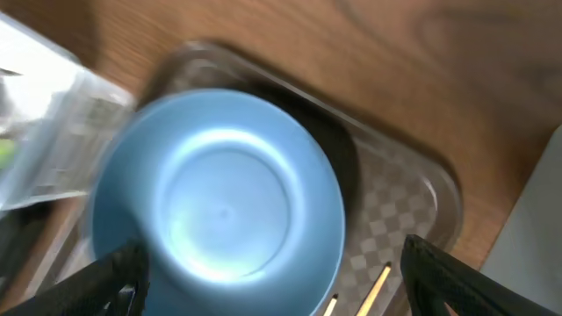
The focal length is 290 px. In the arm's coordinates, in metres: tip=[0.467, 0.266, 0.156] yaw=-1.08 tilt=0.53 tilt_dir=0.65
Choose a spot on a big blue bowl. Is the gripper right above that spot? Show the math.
Big blue bowl: pixel (219, 202)
Where the gripper would land: (295, 213)
Offset right in the image ≈ -0.069 m
Offset up in the image ≈ 0.009 m
Image right, in the arm's axes = (cos(yaw), sin(yaw)) = (cos(-1.08), sin(-1.08)) = (0.471, -0.882)
Image up, in the arm's axes = (-sin(yaw), cos(yaw)) = (0.882, 0.471)
Move = offset right * image right + offset up * image up = -0.069 * (0.471, -0.882) + 0.009 * (0.882, 0.471) = (-0.025, 0.065) m
Target = tip + move = (0.467, 0.266) + (-0.025, 0.065) = (0.442, 0.331) m
Distance to move = sqrt((-0.025)^2 + 0.065^2) = 0.070 m
Lined up (within 0.02 m)? 0.070 >= 0.02, so no
